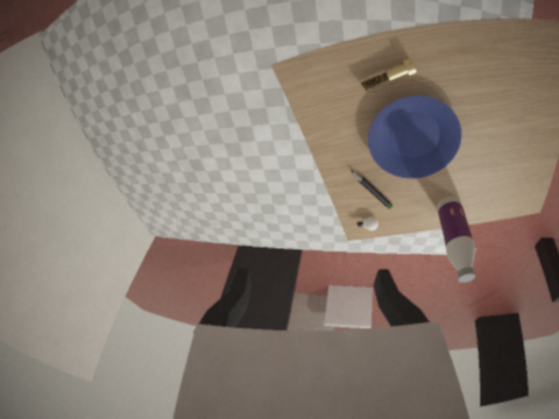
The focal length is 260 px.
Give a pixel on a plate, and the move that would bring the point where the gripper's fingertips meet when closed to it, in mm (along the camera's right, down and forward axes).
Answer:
(415, 136), offset (195, -156, 224)

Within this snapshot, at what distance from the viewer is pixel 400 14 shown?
24.4 centimetres

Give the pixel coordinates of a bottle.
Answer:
(457, 236)

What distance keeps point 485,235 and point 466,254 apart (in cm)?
143.4

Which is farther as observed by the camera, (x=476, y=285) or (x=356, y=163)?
(x=476, y=285)

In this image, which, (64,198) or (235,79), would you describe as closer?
(235,79)

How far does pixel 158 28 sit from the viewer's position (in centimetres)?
31.6

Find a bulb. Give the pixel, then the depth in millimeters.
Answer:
(368, 224), 513 millimeters

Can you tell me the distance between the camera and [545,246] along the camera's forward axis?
1.147 m

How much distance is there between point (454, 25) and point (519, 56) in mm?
118

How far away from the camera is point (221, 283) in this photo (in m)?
2.653

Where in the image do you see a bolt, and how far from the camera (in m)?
[390,75], 0.294 m

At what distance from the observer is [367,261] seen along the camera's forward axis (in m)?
1.800

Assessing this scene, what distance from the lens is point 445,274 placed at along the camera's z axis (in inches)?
68.59

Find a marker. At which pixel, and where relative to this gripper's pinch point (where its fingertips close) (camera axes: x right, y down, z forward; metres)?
(373, 190), offset (0.152, -0.075, 0.315)

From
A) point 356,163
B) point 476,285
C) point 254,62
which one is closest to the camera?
point 254,62

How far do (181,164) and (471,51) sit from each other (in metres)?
0.566

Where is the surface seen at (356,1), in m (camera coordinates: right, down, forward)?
(0.093, -0.263, 0.247)

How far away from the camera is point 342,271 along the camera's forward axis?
6.470 ft

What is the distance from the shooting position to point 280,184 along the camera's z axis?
1.700ft

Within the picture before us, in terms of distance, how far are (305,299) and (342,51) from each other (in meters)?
2.318

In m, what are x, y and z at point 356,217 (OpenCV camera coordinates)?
(0.164, 0.016, 0.539)
